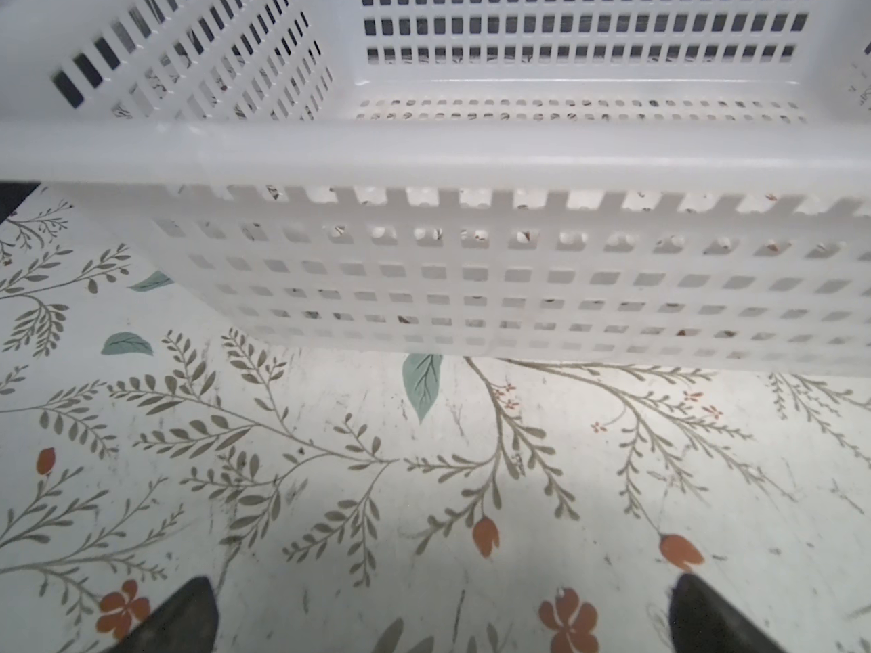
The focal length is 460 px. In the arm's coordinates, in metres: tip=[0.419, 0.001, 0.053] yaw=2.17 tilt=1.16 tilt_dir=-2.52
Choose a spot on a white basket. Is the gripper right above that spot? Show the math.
White basket: pixel (425, 153)
Spot straight below the gripper: (446, 640)
Offset right in the image ≈ 0.003 m
Offset up in the image ≈ 0.052 m
Image right, in the arm's axes = (cos(yaw), sin(yaw)) = (cos(2.17), sin(2.17)) = (-0.564, 0.826)
Image up, in the arm's axes = (-sin(yaw), cos(yaw)) = (-0.826, -0.564)
Move = offset right * image right + offset up * image up = 0.003 * (-0.564, 0.826) + 0.052 * (-0.826, -0.564) = (-0.045, -0.027) m
New position = tip + move = (0.419, 0.001) + (-0.045, -0.027) = (0.374, -0.026) m
Length of the move = sqrt((-0.045)^2 + (-0.027)^2) = 0.052 m
Lined up (within 0.02 m)? 0.052 >= 0.02, so no
